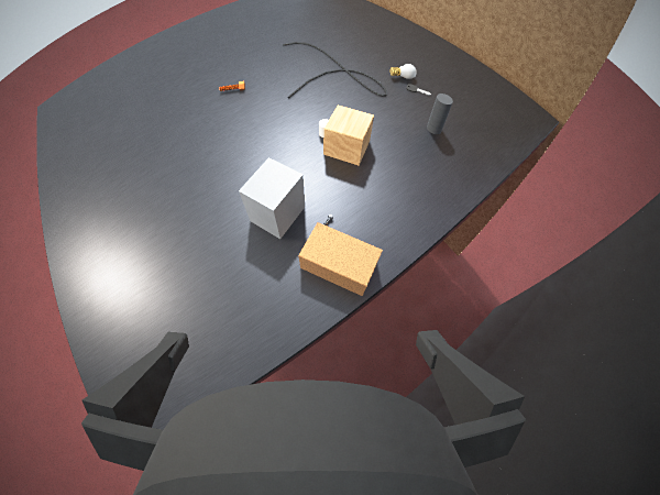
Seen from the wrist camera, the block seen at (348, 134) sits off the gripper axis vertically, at 0.120 meters up.
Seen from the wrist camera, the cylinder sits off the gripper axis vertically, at 0.165 meters up.
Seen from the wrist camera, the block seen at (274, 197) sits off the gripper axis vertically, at 0.043 meters up.
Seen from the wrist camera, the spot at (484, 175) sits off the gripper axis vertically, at 0.073 meters up.
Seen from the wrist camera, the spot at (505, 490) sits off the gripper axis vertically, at 0.228 meters down.
